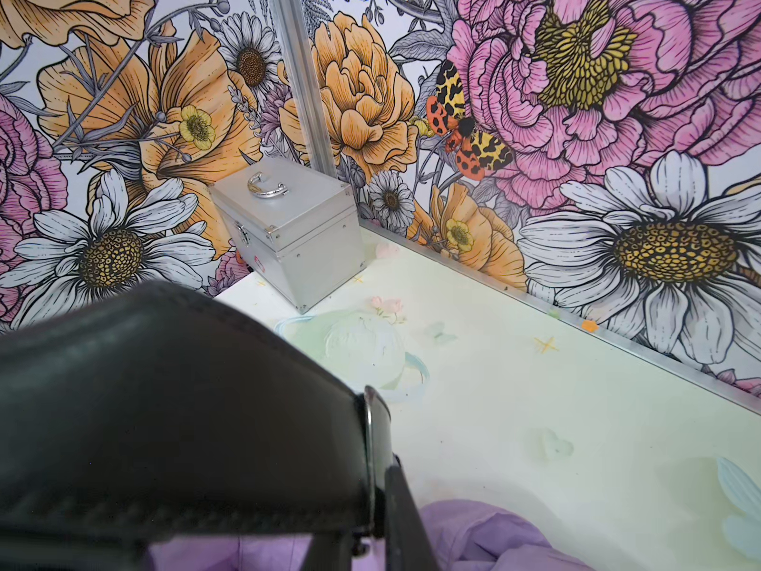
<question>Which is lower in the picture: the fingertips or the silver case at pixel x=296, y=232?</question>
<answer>The fingertips.</answer>
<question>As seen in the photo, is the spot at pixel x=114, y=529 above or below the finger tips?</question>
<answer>Below.</answer>
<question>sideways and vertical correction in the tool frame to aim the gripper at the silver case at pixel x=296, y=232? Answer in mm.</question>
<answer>Left by 112 mm, then down by 44 mm.</answer>
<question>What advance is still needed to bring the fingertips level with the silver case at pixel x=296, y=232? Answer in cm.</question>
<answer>Around 40.3 cm.</answer>
